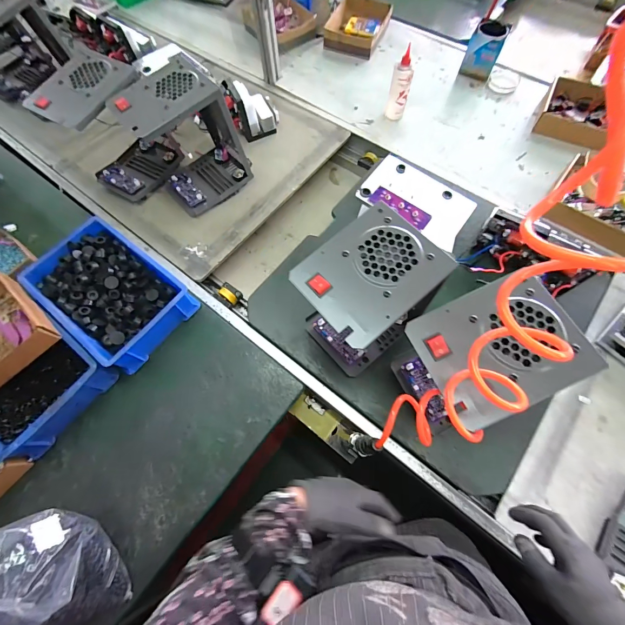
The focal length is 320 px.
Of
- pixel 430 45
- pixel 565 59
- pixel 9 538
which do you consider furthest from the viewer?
pixel 565 59

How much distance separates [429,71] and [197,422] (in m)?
1.231

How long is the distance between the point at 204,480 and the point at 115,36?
4.409ft

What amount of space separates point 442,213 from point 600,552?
65.6 cm

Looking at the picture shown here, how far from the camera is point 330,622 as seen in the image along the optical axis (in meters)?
0.229

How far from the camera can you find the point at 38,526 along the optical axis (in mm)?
451

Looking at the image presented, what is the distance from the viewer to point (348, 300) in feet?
1.392

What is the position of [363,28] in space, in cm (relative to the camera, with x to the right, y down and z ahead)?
(17.5, -98.0, 109.0)

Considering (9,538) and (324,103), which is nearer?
(9,538)

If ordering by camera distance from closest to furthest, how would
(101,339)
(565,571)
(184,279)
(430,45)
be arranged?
(565,571) < (101,339) < (184,279) < (430,45)

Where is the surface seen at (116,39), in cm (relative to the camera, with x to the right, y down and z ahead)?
(-63.2, -88.0, 101.8)

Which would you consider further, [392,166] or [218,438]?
[392,166]

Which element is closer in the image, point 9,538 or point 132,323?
point 9,538

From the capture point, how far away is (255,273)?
2.646 feet

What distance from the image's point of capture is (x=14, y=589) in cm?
39.6

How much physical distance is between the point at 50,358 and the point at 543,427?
3.088 ft

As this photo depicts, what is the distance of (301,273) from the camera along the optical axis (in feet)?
1.452

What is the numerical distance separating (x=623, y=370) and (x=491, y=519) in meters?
0.388

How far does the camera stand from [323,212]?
891 mm

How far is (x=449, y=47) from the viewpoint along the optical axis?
1.098m

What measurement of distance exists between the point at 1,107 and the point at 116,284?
932 mm

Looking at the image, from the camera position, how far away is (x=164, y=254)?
2.455 ft

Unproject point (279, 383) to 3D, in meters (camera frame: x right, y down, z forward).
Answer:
(-0.065, 0.138, 0.618)
